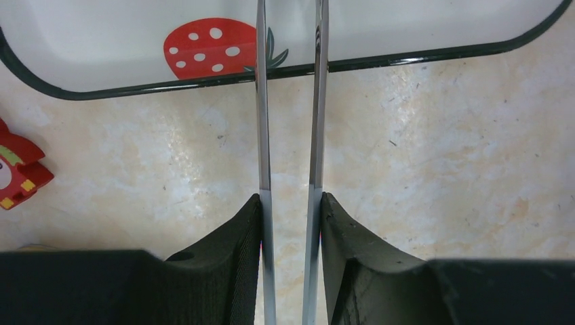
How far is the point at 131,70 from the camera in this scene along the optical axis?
0.20 meters

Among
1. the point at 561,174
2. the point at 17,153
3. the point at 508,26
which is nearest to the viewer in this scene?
the point at 508,26

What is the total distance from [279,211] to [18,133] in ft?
0.67

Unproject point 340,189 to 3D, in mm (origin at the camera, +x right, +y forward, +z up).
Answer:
(38, 233, -21)

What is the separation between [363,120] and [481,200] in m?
0.12

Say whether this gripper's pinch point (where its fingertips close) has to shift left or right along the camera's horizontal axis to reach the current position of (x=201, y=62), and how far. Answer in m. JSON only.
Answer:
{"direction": "left", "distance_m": 0.060}

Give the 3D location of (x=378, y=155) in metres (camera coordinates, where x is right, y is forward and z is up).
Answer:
(0.065, 0.223, 0.005)

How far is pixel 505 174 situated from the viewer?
8.99 inches

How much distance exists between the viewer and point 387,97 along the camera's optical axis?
0.680 feet

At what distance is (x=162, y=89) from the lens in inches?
7.42

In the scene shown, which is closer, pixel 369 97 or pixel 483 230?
pixel 369 97

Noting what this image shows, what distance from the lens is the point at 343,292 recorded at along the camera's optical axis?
0.245 feet

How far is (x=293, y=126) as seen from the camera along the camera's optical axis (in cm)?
21.5

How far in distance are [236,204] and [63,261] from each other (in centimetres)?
20.7

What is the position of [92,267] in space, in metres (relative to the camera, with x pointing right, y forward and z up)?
(-0.022, 0.033, -0.012)

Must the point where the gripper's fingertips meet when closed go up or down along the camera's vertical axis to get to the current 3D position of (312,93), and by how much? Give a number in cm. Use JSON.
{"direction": "up", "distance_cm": 6.8}

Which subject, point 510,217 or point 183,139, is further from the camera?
point 510,217

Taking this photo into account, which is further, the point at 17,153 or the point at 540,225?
the point at 540,225

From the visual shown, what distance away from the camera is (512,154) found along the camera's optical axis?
8.75 inches

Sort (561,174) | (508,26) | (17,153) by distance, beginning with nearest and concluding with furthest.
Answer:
(508,26) < (17,153) < (561,174)

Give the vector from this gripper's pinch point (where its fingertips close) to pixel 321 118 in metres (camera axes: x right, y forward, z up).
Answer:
(0.021, 0.056, 0.050)

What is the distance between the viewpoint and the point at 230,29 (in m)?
0.19

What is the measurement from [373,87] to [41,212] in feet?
0.93

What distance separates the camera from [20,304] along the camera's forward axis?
30mm

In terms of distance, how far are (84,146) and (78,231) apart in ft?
0.26

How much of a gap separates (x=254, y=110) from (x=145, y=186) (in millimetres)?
108

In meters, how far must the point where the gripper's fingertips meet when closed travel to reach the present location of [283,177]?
0.08
